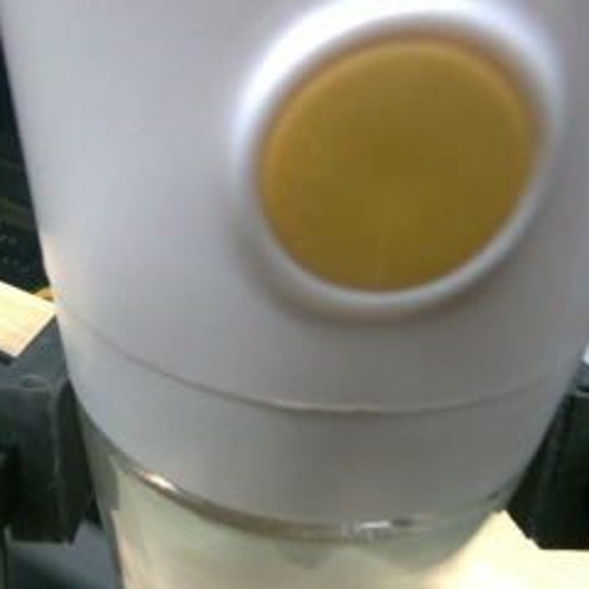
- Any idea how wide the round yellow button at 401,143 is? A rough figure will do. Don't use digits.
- Twenty millimetres
